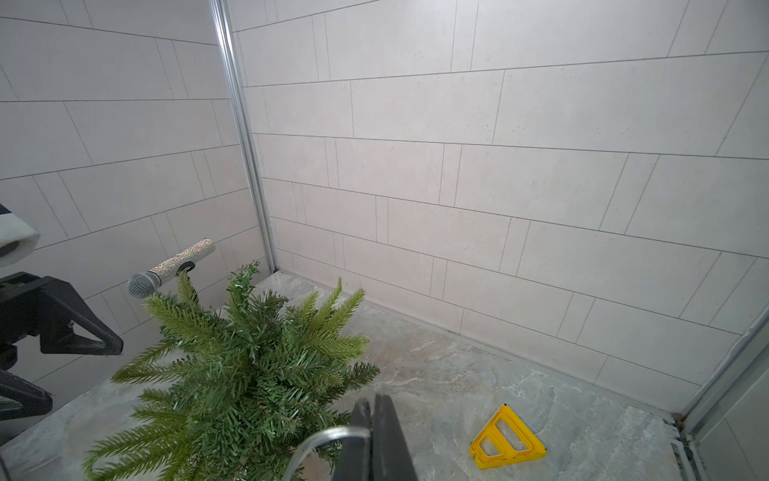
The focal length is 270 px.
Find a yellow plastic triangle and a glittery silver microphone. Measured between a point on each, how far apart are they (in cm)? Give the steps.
Yellow plastic triangle: pixel (535, 451), depth ≈ 47.6 cm
Glittery silver microphone: pixel (145, 283), depth ≈ 55.5 cm
Offset across the image ≈ 80.6 cm
Depth offset = 55.5 - 47.6 = 7.9 cm
Straight-line distance = √(offset across the image² + depth offset²) = √(80.6² + 7.9²) = 81.0 cm
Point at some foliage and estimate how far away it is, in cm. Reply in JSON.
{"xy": [260, 374], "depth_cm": 31.3}
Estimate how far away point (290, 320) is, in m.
0.328
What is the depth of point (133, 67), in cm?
61.3
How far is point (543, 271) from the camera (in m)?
0.589
